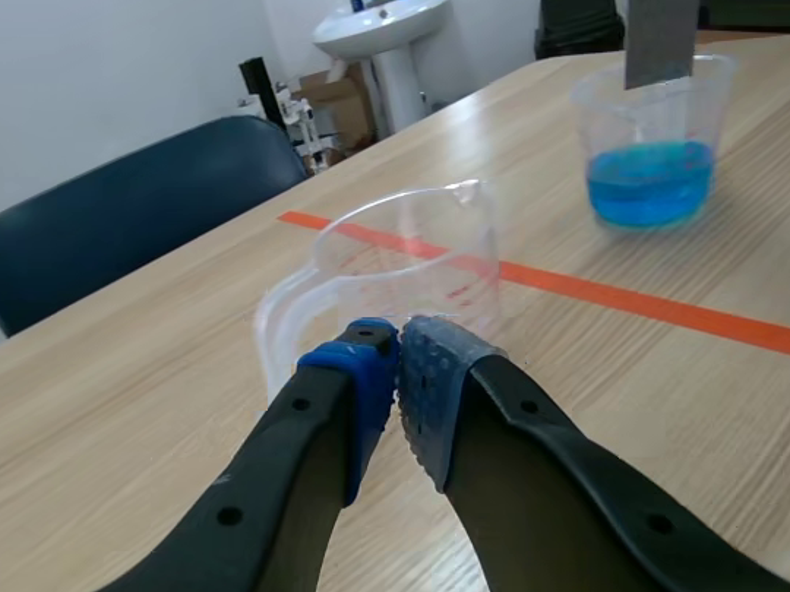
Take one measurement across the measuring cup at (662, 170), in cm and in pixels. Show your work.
True span: about 8.9 cm
Edges: (654, 83), (667, 223)
Apparent span = sqrt((667 - 654)^2 + (223 - 83)^2) = 141 px
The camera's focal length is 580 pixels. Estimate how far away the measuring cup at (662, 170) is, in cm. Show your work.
Distance from the camera = focal length * true span / apparent span = 580 * 8.9 / 141 = 36.6 cm
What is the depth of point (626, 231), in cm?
38.4
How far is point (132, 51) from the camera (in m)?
2.135
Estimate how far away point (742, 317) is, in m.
0.283
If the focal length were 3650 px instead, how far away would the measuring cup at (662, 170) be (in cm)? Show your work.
Distance from the camera = focal length * true span / apparent span = 3650 * 8.9 / 141 = 230.4 cm
